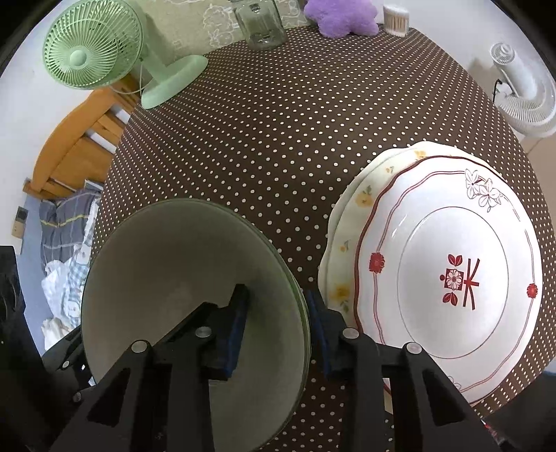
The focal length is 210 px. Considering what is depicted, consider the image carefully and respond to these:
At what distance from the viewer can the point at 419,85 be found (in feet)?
0.61

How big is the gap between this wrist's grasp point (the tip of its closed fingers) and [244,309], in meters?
0.04

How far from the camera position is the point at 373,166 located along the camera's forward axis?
139 mm

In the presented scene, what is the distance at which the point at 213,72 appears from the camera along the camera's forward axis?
0.30 meters

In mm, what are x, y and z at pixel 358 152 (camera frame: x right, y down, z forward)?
(79, -82, 183)

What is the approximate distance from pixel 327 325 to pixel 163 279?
3.88 inches

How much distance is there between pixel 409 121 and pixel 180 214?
243mm

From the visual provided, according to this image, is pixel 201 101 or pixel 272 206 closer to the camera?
pixel 272 206

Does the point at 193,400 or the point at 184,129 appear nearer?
the point at 193,400

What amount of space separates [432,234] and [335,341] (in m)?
0.11

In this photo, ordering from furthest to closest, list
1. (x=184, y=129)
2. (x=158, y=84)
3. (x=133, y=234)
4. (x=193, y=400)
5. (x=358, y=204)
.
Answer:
(x=158, y=84) → (x=184, y=129) → (x=358, y=204) → (x=133, y=234) → (x=193, y=400)

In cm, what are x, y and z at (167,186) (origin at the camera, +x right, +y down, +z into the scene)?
(-13.4, -6.4, 23.7)

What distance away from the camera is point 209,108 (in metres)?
0.26

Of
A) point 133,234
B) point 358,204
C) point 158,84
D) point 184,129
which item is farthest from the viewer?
point 158,84

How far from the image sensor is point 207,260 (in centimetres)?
11.3

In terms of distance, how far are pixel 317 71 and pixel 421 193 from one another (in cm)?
23.7

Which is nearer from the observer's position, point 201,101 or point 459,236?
point 459,236

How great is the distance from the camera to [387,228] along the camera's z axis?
0.379 ft

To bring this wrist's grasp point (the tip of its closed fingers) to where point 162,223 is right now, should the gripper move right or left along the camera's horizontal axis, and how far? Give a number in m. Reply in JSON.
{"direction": "left", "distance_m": 0.060}

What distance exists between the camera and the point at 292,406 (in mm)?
72

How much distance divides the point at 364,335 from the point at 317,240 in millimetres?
106

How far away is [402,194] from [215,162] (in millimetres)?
190

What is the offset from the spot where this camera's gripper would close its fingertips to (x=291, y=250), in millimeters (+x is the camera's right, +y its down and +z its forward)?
(11, -26, 47)

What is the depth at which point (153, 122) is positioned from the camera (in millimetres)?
298

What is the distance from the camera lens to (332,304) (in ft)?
0.40

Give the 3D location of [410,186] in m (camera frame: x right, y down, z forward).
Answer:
(0.087, -0.033, 0.116)

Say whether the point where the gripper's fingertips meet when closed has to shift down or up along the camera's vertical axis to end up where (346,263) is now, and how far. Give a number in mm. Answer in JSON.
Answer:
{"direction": "up", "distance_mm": 21}
